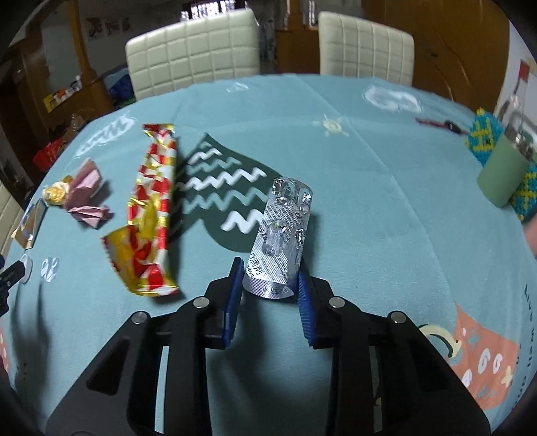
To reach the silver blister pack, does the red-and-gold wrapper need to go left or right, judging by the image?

right

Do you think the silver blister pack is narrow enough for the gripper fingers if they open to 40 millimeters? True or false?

true

